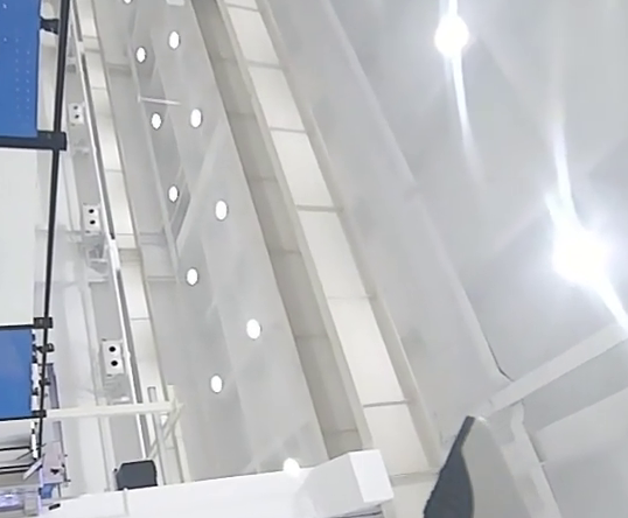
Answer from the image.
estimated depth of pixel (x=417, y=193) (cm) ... 561
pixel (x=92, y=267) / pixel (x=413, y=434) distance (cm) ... 422
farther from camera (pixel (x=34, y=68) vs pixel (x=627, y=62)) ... pixel (x=627, y=62)
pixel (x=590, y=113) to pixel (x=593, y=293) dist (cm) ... 121
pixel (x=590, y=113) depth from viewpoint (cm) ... 447
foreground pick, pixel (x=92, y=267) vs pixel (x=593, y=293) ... pixel (x=593, y=293)
